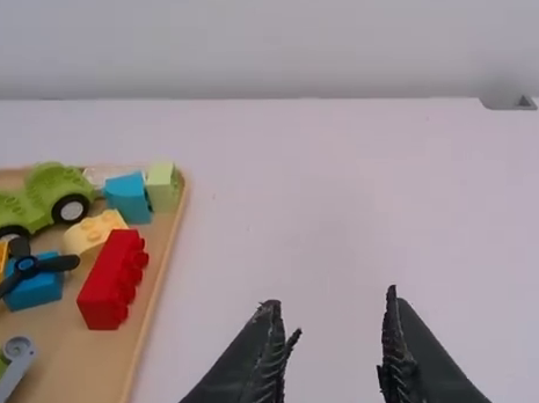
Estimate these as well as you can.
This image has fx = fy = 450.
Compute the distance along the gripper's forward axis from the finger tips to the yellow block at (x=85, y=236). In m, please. Around 0.213 metres forward.
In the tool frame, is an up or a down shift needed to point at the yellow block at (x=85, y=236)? You'd move down.
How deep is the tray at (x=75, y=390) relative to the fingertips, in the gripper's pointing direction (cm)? Something like 11.1 centimetres.
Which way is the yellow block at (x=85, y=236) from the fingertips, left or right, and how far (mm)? My estimate is 187 millimetres to the left.
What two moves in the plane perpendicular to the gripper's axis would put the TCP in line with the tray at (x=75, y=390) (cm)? Move 15.2 centimetres to the left and 17.0 centimetres down.
